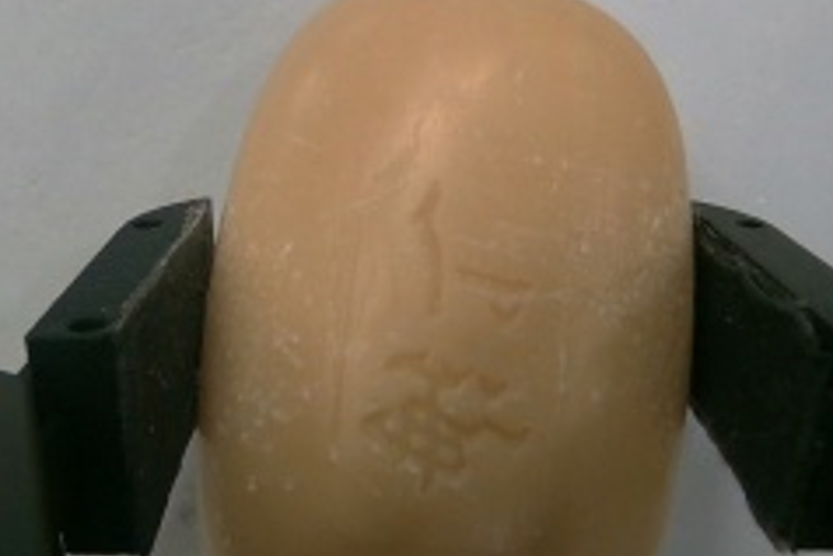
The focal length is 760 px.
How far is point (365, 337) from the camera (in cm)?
7.6
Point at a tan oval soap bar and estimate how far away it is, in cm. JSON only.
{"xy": [449, 309], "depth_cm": 7.6}
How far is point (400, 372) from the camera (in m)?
0.075
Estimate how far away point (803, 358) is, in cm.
7.4
